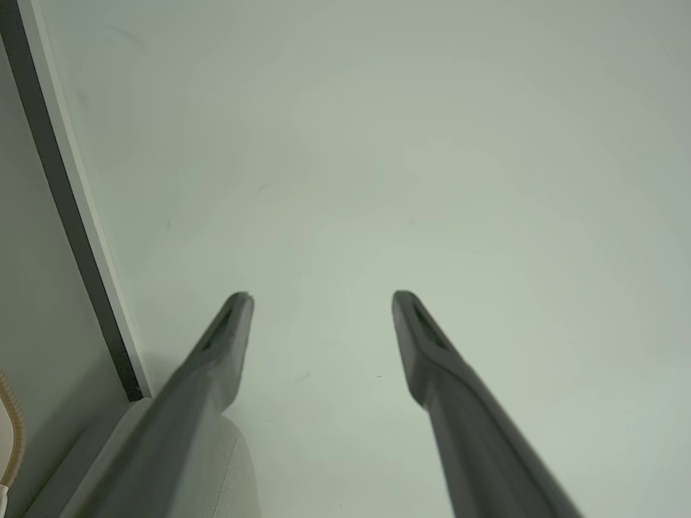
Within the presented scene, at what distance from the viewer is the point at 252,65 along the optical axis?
1.590 ft

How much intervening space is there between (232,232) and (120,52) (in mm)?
304

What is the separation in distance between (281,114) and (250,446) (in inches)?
31.82

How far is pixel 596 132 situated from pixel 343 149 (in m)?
0.360

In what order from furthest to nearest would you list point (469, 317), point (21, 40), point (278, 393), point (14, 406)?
1. point (278, 393)
2. point (469, 317)
3. point (21, 40)
4. point (14, 406)

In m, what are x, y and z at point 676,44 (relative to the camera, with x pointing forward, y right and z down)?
(0.476, 0.429, -0.279)

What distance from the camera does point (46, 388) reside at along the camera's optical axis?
557 millimetres

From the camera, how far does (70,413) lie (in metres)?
0.615

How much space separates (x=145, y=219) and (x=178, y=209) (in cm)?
6.8

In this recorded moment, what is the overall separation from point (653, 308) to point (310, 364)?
2.127 ft

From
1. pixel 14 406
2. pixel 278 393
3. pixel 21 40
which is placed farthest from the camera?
pixel 278 393

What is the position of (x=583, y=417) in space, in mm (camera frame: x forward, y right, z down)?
(796, 527, 353)

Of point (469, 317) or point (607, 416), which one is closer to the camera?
point (469, 317)

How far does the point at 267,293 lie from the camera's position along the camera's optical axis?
661 mm

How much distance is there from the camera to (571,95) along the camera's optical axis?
50.8 cm

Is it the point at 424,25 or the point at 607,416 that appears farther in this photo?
the point at 607,416

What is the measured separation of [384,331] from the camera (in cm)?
70.0

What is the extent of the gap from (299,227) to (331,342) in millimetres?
259

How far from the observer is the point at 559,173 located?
0.556 metres

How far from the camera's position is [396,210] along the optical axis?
585 mm

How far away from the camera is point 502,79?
50.0 centimetres

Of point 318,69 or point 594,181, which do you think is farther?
point 594,181

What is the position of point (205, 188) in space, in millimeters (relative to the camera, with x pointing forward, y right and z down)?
(564, -229, -117)
